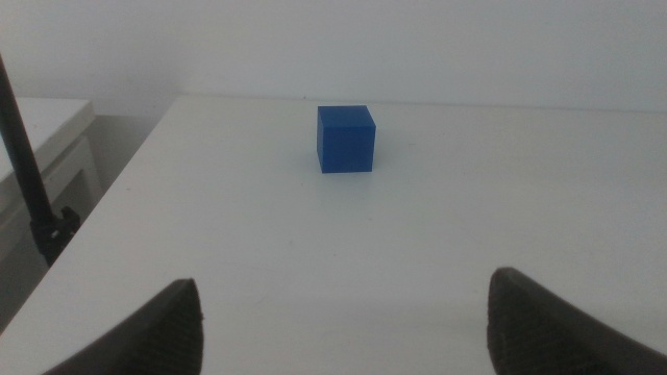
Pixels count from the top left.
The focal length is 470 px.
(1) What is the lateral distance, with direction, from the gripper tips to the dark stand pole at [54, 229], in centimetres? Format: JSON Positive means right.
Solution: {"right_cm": -27.8}
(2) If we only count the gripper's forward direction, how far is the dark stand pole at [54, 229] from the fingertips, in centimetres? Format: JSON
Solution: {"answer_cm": 32.2}
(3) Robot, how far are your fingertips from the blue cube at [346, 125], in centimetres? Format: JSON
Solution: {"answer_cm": 33.6}
